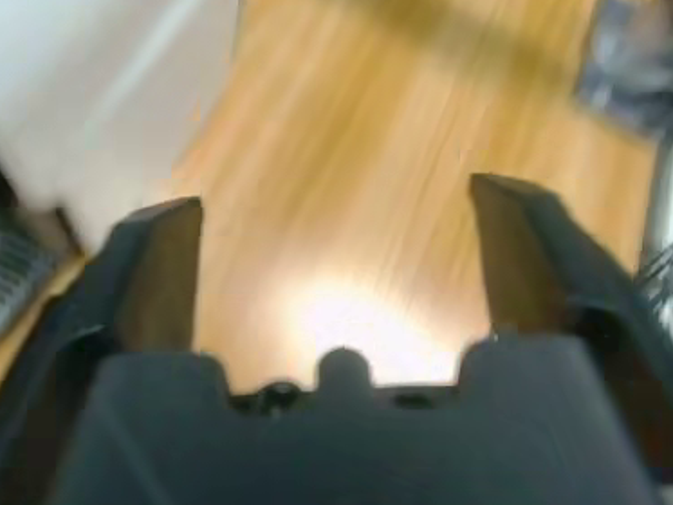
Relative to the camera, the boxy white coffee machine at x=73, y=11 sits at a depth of 20.2 centimetres.
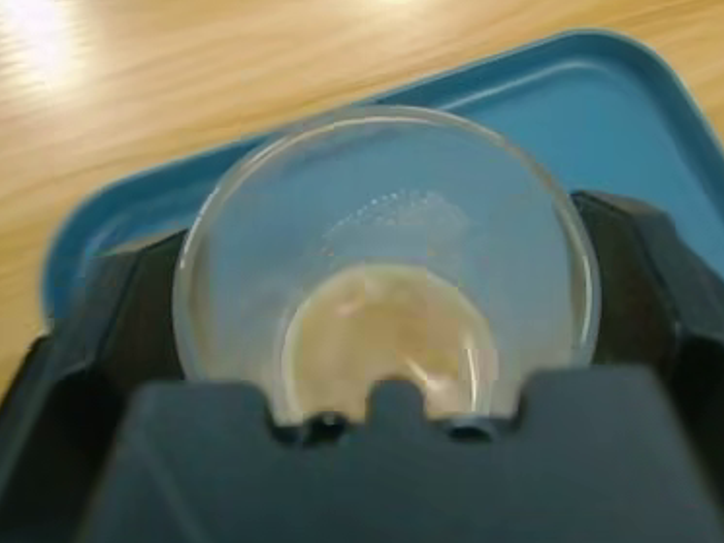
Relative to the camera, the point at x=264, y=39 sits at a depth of 23.2 centimetres.
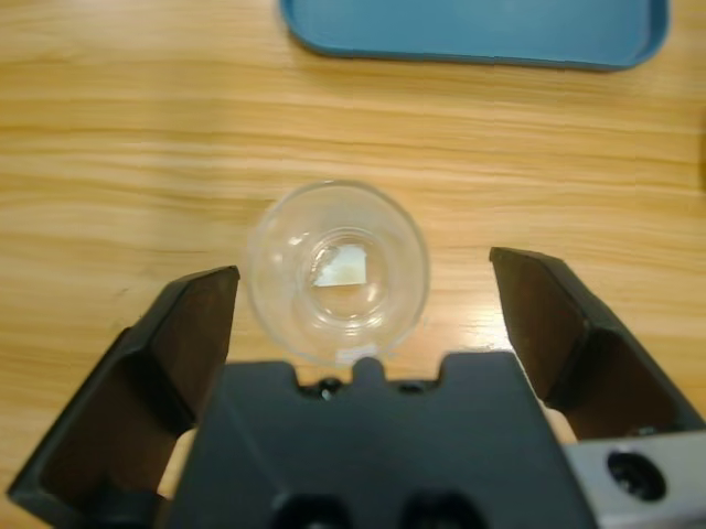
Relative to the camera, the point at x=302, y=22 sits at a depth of 20.1 centimetres.
